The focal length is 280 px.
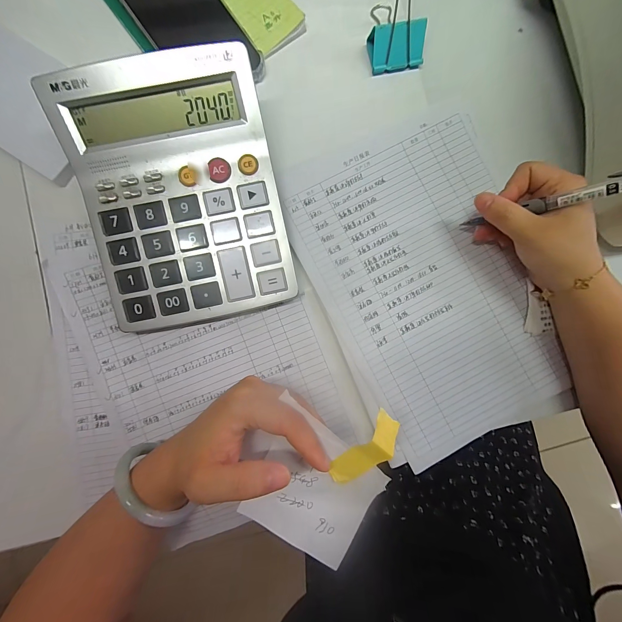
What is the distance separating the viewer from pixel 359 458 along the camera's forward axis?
0.185 m

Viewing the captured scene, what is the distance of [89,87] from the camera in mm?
203

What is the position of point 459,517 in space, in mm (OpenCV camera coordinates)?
(177, 246, 328)

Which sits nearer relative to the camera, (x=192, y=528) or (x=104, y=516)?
(x=104, y=516)

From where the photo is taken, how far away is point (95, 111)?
0.695 ft

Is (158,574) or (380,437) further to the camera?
(158,574)

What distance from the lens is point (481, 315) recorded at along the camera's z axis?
0.263 metres

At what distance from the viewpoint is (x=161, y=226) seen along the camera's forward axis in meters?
0.233

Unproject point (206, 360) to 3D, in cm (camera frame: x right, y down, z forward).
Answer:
(-9.7, 4.6, 25.5)

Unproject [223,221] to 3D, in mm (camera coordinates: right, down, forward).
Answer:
(-75, -76, 235)

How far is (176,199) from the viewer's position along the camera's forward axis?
23.0 cm

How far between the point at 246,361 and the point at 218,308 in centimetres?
5.5

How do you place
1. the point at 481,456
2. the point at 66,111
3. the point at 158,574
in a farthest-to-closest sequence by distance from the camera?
the point at 481,456
the point at 158,574
the point at 66,111

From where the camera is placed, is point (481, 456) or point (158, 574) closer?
point (158, 574)

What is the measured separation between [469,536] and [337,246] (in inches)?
14.23

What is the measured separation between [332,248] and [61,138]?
229 mm

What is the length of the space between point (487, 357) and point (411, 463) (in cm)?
12.2

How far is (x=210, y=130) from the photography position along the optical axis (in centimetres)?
22.5

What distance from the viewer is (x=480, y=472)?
0.375 metres

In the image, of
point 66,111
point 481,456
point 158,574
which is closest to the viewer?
point 66,111

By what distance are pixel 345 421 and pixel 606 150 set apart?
0.329 meters

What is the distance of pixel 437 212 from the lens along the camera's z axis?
0.265m

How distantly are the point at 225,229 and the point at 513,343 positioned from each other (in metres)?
0.286
